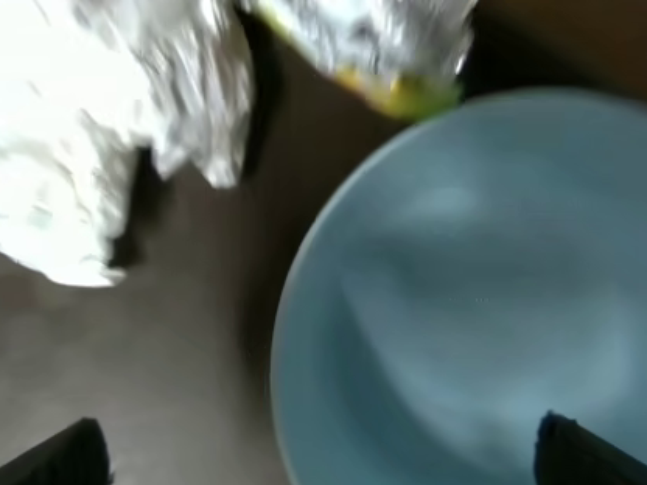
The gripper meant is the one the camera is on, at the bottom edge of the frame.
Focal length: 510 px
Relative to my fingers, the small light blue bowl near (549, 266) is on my right.
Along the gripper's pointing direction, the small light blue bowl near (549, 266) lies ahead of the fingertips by 7 centimetres.
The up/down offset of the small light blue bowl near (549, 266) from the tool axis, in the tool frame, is 1 centimetre up.
